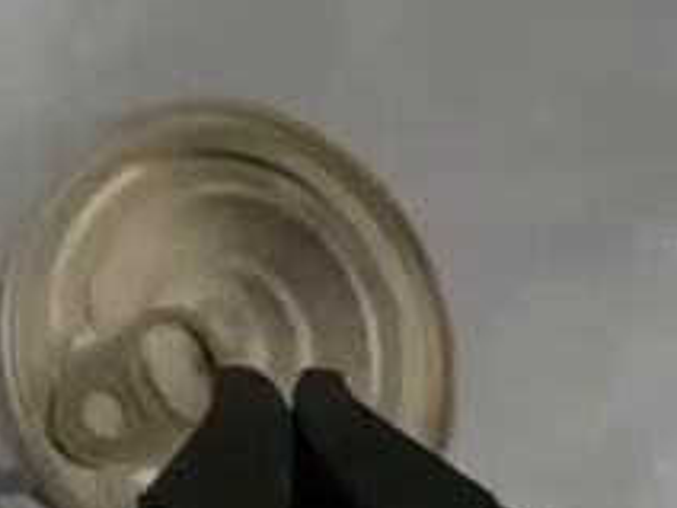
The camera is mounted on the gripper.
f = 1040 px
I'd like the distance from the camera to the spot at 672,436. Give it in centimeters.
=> Roughly 30.7 centimetres.
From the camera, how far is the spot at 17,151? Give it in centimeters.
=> Roughly 21.8 centimetres.
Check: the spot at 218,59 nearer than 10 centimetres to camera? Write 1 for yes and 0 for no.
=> 0
